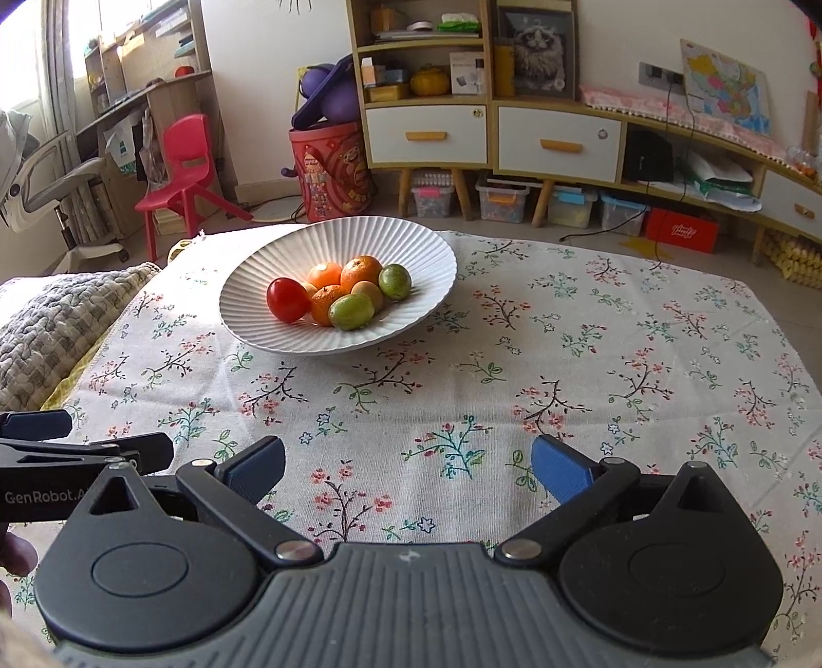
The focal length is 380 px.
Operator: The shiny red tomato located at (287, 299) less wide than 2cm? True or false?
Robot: False
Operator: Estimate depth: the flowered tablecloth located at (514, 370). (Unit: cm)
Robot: The depth is 27.5cm.
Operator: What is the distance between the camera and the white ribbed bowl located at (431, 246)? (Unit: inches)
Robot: It's about 13.7in away.
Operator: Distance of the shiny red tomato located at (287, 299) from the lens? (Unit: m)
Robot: Around 0.296m.
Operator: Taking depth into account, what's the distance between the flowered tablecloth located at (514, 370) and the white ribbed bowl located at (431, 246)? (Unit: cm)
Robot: Roughly 14.4cm in a straight line.
